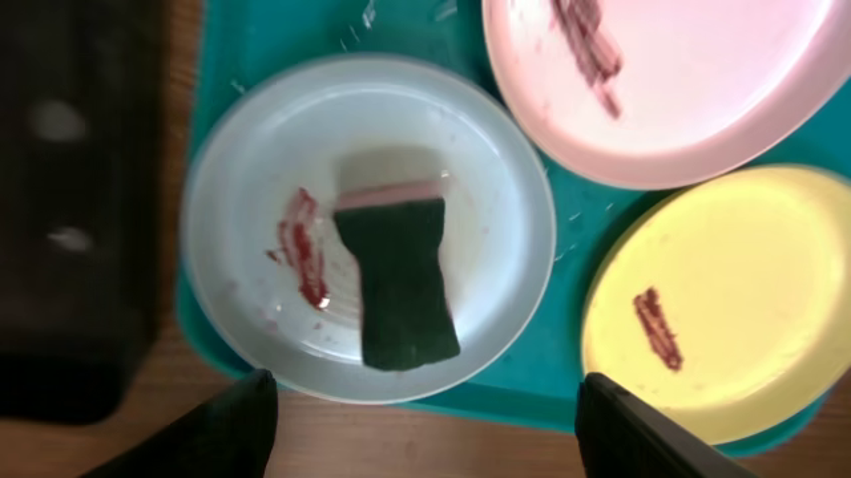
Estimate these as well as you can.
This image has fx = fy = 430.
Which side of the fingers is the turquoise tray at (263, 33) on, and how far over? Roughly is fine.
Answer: 8 centimetres to the left.
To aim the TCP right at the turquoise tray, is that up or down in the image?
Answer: Up.
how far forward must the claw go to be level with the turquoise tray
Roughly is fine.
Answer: 15 centimetres.
